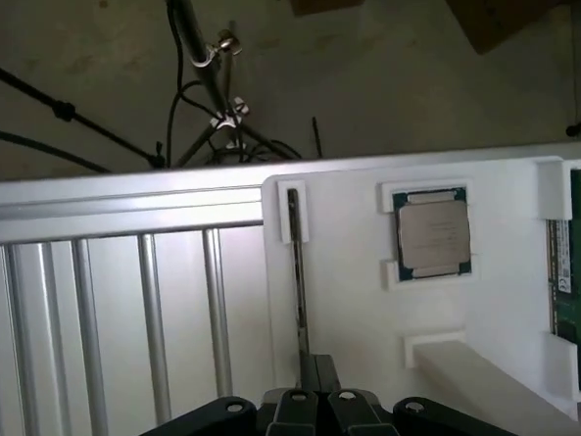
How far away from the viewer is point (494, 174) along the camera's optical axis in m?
0.243

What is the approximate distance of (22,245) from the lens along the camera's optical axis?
227 mm

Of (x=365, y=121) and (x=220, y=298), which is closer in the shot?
(x=220, y=298)

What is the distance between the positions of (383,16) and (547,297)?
1077mm

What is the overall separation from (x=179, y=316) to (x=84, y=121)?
739mm

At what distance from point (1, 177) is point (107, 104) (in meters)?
0.342

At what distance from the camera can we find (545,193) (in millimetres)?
238

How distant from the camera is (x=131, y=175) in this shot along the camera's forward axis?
23.2cm

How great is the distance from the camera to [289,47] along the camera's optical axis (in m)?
1.087

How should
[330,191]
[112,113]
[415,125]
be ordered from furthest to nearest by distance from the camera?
[415,125], [112,113], [330,191]

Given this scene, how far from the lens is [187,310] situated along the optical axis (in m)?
0.237

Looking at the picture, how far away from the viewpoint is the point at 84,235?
9.08 inches

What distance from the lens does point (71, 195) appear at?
22.9 centimetres

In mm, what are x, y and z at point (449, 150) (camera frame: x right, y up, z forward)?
(102, 44, 250)

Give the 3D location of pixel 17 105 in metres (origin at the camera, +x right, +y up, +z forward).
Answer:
(-0.738, 0.304, 1.024)

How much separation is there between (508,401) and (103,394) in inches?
8.74

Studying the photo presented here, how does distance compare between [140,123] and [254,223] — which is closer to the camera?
[254,223]
